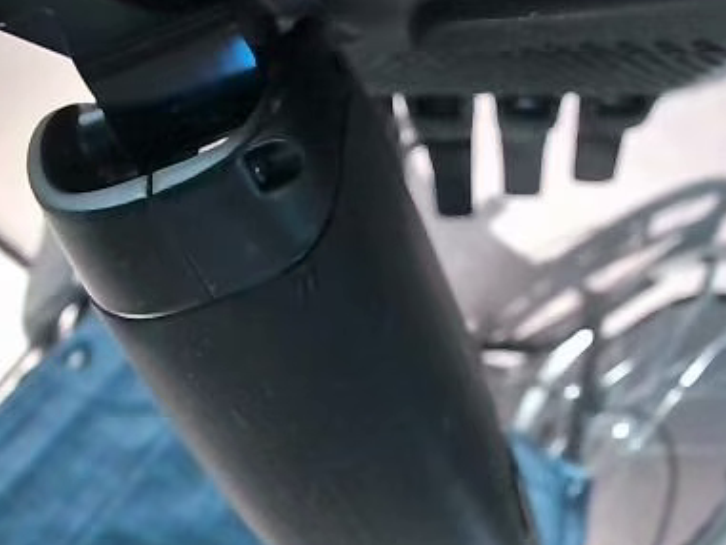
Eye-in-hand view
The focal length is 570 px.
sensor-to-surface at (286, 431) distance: 6.8 cm
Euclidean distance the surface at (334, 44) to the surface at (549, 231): 67.4 cm
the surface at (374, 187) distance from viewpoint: 6.3 cm
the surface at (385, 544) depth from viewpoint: 7.9 cm
